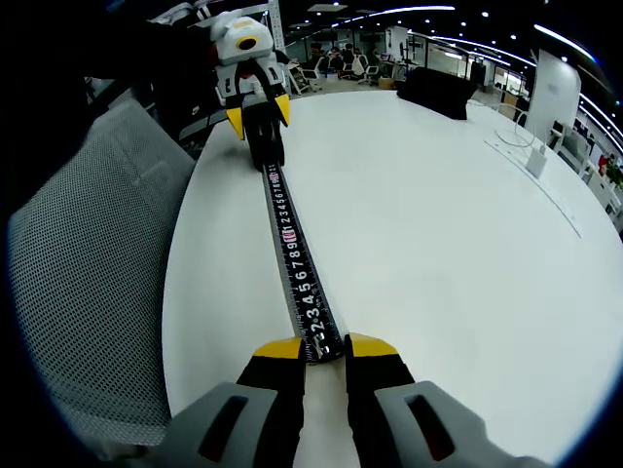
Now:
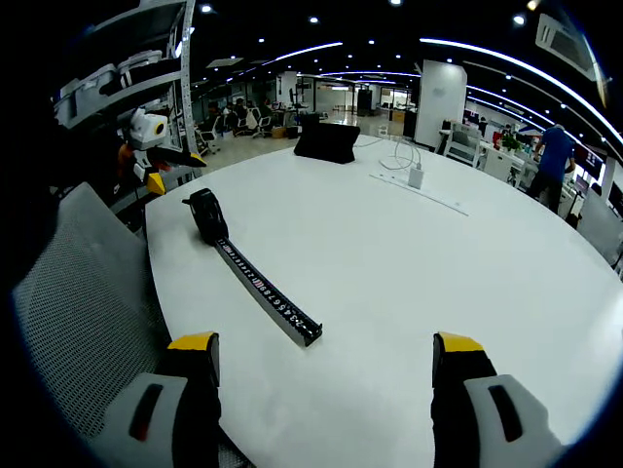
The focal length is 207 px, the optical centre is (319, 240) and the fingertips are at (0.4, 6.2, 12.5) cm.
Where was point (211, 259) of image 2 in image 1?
[255, 193]
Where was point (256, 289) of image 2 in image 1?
[281, 243]
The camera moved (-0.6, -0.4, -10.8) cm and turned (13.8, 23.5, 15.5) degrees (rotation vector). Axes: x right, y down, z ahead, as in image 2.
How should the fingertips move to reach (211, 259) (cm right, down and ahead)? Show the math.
In image 1: (255, 193)
Lens distortion: too large to triangulate
Depth ≈ 30.2 cm
Right of the camera ≈ -17.4 cm
Down from the camera ≈ 3.2 cm
From the fingertips = (right, down, depth) − fingertips = (-17.4, 3.2, 30.2) − (0.4, 6.2, 12.5) = (-17.8, -3.0, 17.7) cm
Between the fingers? no
